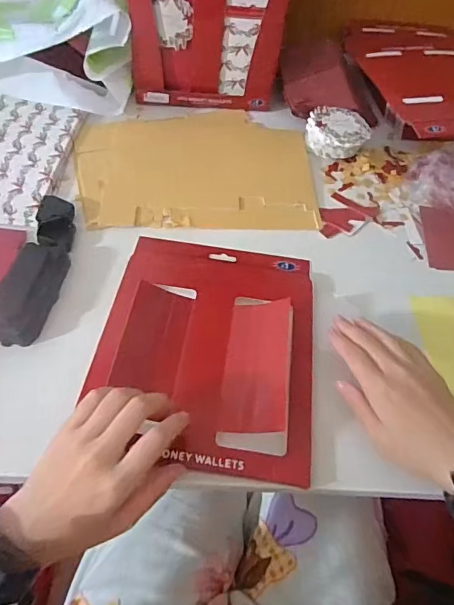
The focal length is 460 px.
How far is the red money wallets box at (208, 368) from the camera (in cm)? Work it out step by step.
Endpoints: (196, 244), (196, 473)
Actual span ≈ 21.6 cm
Span in pixels = 473 - 244 = 229 px
Depth = focal length · actual span / span in pixels = 460 · 21.6 / 229 = 43.4 cm
